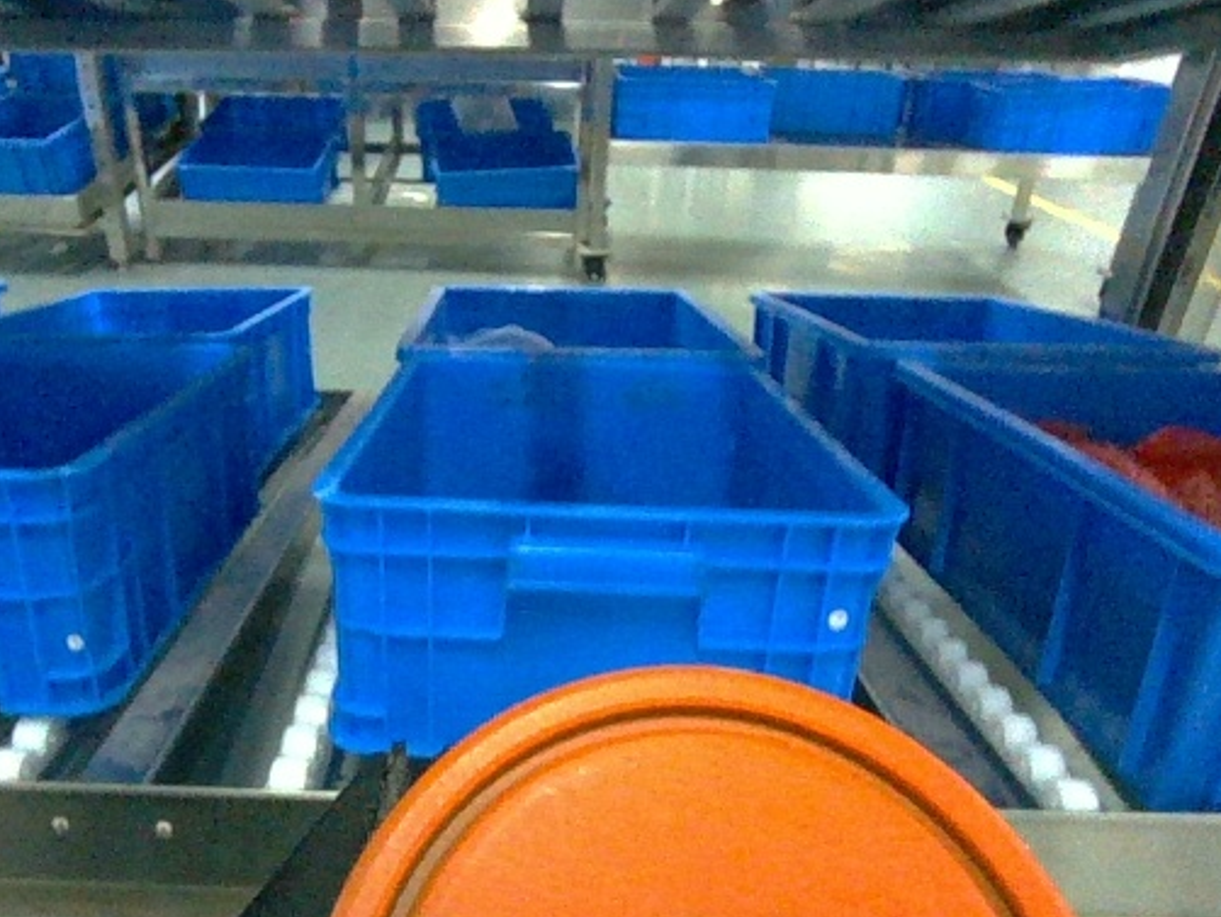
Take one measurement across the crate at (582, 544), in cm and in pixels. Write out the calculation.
Actual size ≈ 30.1 cm
Endpoints: (331, 560), (897, 525)
Size in pixels = √((897 − 331)² + (560 − 525)²) = 567 px
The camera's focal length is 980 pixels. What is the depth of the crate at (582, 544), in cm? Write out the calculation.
Distance = focal length × actual size / size in pixels = 980 × 30.1 / 567 = 52.0 cm
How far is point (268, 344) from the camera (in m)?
1.109
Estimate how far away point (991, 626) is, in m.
0.767
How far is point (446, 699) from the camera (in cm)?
56.8
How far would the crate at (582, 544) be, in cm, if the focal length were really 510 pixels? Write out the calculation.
Distance = focal length × actual size / size in pixels = 510 × 30.1 / 567 = 27.1 cm
